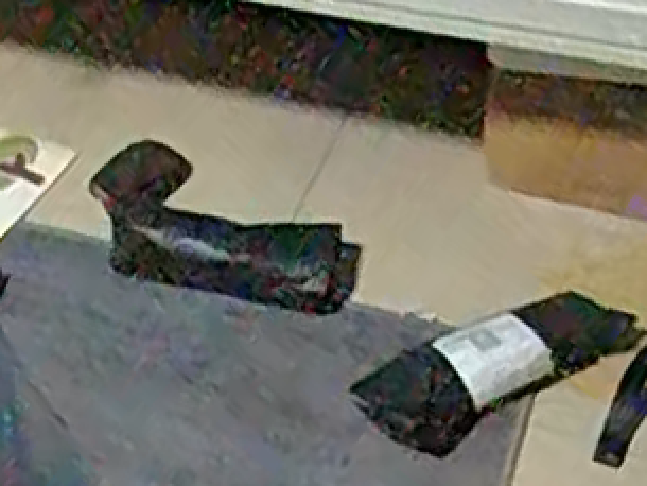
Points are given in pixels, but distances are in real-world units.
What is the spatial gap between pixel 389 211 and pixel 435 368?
0.37m

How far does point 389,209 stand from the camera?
166.4 cm

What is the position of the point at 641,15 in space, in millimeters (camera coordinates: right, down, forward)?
(305, -218, 1206)

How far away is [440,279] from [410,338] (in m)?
0.27

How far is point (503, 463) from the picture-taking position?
126.5 centimetres

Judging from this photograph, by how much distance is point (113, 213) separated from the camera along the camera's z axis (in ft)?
4.79

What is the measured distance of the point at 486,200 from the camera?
61.86 inches

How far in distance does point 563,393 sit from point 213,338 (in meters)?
0.40

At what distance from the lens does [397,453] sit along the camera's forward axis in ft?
4.20

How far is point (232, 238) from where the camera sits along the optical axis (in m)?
1.43

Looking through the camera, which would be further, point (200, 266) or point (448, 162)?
point (448, 162)

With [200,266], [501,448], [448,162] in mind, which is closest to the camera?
[501,448]

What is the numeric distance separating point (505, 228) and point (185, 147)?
47.7cm

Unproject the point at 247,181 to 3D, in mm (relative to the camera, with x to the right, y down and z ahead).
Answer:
(-108, -87, 1724)

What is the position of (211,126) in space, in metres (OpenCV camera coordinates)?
(-0.160, -0.167, 1.736)

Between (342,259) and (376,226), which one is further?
(376,226)

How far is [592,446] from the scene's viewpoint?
1.36m

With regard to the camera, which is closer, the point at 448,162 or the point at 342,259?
the point at 342,259

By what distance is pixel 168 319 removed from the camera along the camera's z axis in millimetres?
1401

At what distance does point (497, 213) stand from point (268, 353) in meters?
0.38

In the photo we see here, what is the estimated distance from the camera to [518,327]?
1.34m

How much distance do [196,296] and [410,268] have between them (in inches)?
13.99

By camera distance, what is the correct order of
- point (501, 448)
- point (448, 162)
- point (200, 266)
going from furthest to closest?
point (448, 162)
point (200, 266)
point (501, 448)
